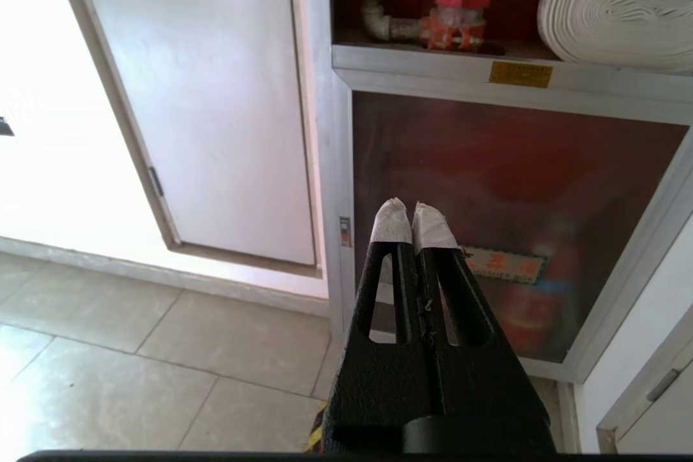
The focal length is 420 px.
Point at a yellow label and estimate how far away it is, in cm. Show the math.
Position in the image: (511, 72)
Endpoints: (491, 71), (550, 77)
Apparent size = √((550 - 491)² + (77 - 71)²) = 59 px
Physical size ≈ 9.2 cm
Depth = focal length · physical size / apparent size = 420 · 9.2 / 59 = 65.5 cm
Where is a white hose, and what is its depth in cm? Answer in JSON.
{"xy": [668, 36], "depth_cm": 61.2}
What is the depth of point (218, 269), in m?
1.442
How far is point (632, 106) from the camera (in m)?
0.653
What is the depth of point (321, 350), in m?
1.352
